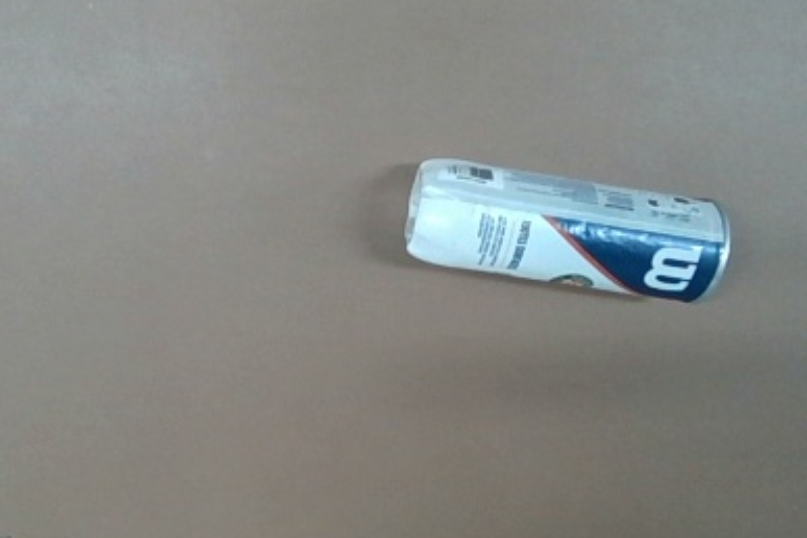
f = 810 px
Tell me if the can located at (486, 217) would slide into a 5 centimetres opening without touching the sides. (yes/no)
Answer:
No.
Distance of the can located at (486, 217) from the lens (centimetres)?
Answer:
54.3 centimetres.
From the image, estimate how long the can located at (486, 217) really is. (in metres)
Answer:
0.218 metres.
